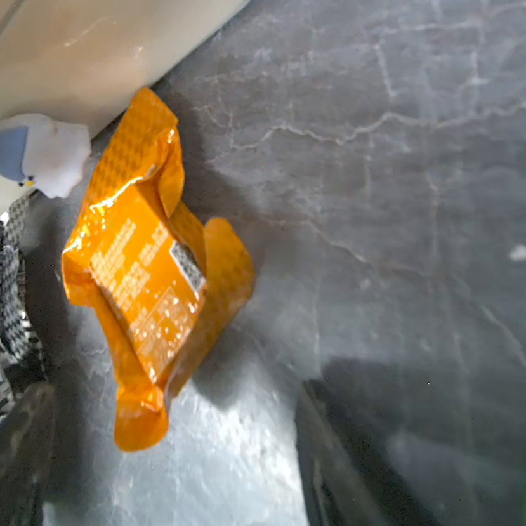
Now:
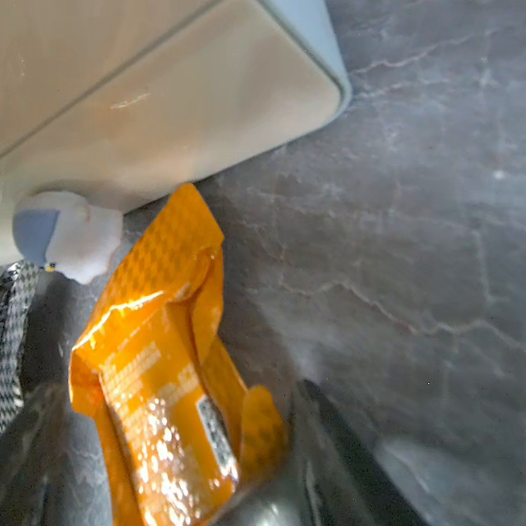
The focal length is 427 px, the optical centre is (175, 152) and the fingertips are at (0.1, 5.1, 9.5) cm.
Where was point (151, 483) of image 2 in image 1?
[142, 332]
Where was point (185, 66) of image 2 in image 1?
out of view
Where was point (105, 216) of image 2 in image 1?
[71, 129]
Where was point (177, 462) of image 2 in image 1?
[161, 304]
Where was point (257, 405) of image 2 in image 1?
[218, 232]
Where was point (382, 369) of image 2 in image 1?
[319, 182]
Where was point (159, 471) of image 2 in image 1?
[147, 319]
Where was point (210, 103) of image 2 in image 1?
out of view
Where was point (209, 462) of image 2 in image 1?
[185, 290]
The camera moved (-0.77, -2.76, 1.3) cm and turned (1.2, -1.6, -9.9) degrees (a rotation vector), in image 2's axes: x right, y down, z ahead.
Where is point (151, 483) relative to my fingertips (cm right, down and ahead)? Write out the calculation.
Match in image 1: (142, 332)
Lens distortion: small
Without the rotation = (142, 332) rotated by (-1.2, 1.6, 9.9) degrees = (122, 335)
Parallax in y = 335 − 483 = -148 px
Pixels from centre = 335 − 152 = 183 px
Depth = (focal length × move down − pixels from centre × move ahead) / parallax = (427 × (-2.76) − 183 × 1.3) / (-148) = (-1178.52 − 237.9) / (-148) = -1416.42 / (-148) = 9.6 cm
Right of the camera ≈ -0.5 cm
Down from the camera ≈ 7.0 cm
Offset = (right, down, depth) − fingertips = (-0.5, 7.0, 9.6) − (0.1, 5.1, 9.5) = (-0.6, 1.9, 0.1) cm
Would closing now pinch that exact spot? maybe
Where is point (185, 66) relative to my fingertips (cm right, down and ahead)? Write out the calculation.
Match in image 1: out of view, so can't triangulate
Depth ≈ 8.6 cm
Right of the camera = (x − centre x) × depth / focal length = (185 − 175) × 8.6 / 427 = 0.2 cm
Down from the camera = (y − centre y) × depth / focal length = (66 − 152) × 8.6 / 427 = -1.7 cm
Offset = (right, down, depth) − fingertips = (0.2, -1.7, 8.6) − (0.1, 5.1, 9.5) = (0.1, -6.8, -0.9) cm
Would closing now pinch that exact spot? no
